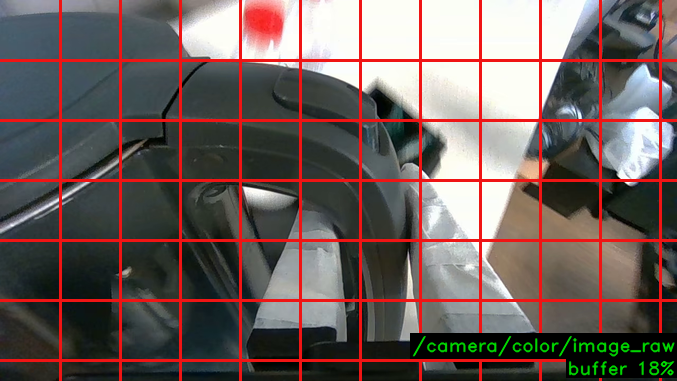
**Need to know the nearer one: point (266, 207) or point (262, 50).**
point (262, 50)

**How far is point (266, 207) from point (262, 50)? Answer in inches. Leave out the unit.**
6.8

